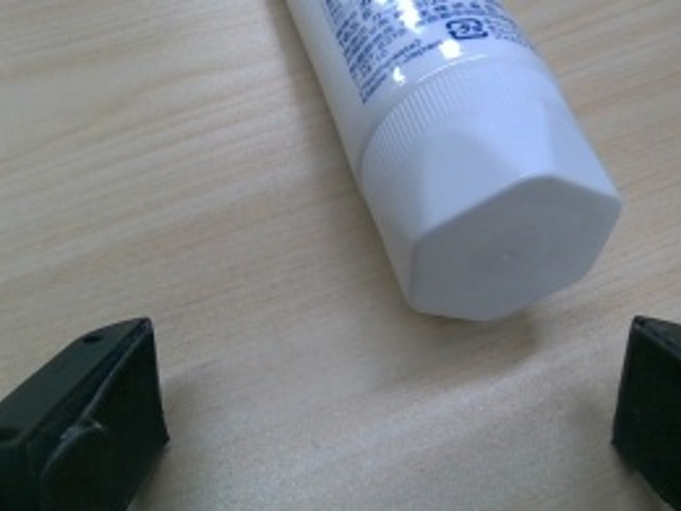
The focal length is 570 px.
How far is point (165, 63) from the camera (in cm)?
15.3
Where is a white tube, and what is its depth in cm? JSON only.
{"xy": [486, 186], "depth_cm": 8.4}
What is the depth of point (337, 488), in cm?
10.5
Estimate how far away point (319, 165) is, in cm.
13.7
